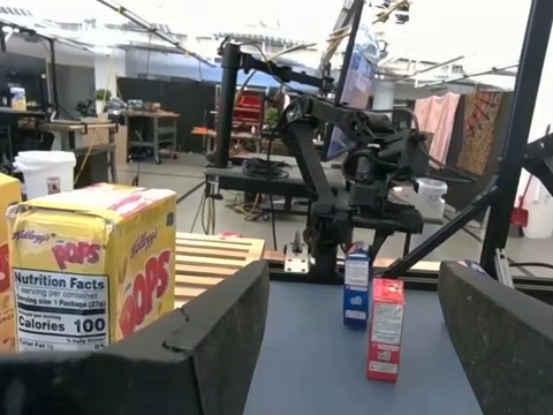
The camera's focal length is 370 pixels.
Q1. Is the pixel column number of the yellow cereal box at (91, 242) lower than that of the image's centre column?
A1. Yes

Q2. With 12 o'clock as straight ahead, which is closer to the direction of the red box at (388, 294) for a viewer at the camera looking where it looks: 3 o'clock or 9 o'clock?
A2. 3 o'clock

